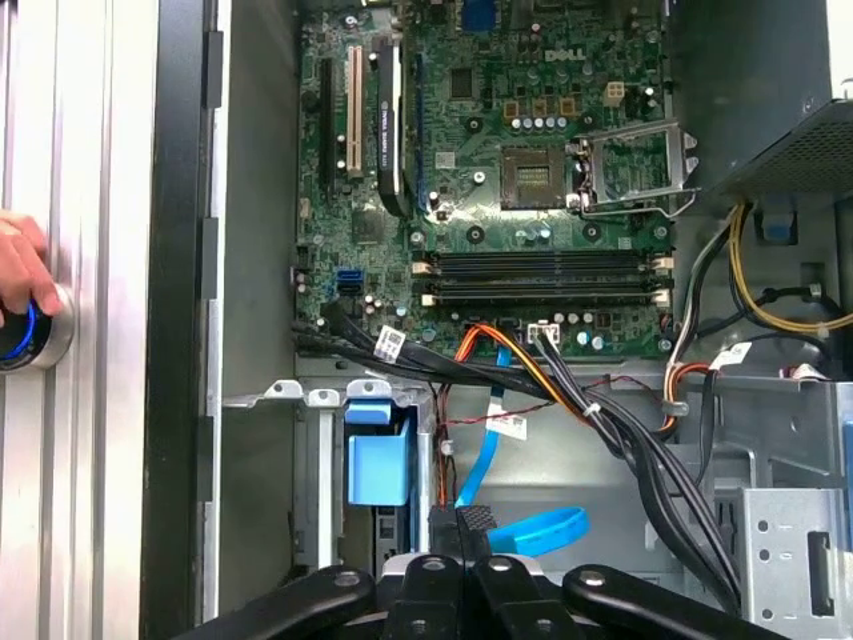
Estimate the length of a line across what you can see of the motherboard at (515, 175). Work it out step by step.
Real size ≈ 24.3 cm
Edges: (299, 169), (672, 181)
Apparent size = √((672 - 299)² + (181 - 169)²) = 373 px
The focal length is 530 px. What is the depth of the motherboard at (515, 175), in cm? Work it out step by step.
Depth = focal length · real size / apparent size = 530 · 24.3 / 373 = 34.5 cm
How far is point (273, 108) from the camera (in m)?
0.313
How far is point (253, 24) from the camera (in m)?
0.276
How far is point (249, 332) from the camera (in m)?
0.265
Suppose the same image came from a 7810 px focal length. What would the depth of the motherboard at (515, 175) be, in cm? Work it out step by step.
Depth = focal length · real size / apparent size = 7810 · 24.3 / 373 = 508.8 cm
